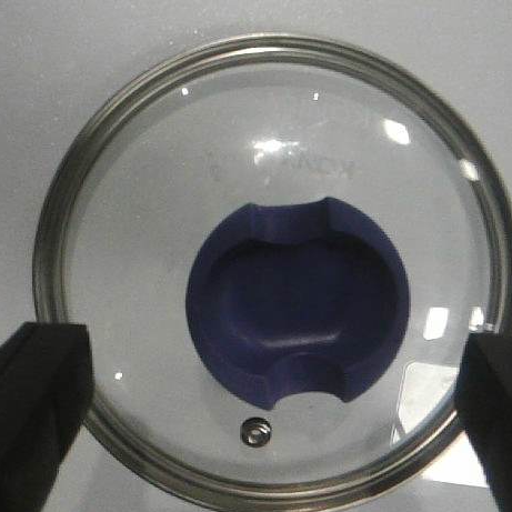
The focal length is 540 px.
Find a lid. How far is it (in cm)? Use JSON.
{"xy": [277, 236], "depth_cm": 15.1}
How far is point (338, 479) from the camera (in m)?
0.209
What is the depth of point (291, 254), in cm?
15.5
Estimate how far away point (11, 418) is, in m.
0.077
